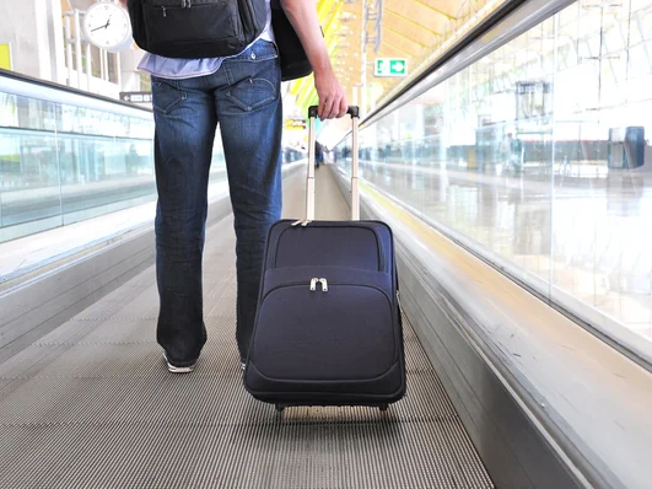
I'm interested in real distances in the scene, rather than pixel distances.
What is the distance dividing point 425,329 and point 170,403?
3.39 feet

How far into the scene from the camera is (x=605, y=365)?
1.36 meters

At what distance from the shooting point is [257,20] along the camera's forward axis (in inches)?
85.0

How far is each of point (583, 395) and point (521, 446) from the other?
188 mm

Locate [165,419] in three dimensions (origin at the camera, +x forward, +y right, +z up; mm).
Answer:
(2072, -469, -510)

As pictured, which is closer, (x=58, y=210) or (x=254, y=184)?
(x=254, y=184)

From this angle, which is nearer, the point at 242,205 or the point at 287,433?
the point at 287,433

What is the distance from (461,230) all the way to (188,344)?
1542 mm

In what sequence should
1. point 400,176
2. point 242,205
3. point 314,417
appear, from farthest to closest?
point 400,176 > point 242,205 > point 314,417

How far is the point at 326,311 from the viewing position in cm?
191

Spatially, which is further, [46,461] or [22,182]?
[22,182]

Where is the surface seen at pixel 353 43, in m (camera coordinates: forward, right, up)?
(51.49, 1.96, 14.57)

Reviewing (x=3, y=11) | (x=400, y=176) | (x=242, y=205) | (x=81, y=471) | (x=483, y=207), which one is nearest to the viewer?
(x=81, y=471)

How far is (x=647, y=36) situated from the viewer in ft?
4.65

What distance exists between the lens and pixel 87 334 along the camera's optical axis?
3.05m

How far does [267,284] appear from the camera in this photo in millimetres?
1995

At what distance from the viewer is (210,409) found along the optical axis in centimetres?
215

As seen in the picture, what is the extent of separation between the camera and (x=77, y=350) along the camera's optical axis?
2.80m

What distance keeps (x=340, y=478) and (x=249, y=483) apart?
0.71 feet

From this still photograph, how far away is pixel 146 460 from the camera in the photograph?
1796mm

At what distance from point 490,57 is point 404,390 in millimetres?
1395

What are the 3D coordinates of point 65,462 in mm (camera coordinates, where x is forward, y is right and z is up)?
(1783, -652, -546)

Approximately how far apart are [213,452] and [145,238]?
331cm
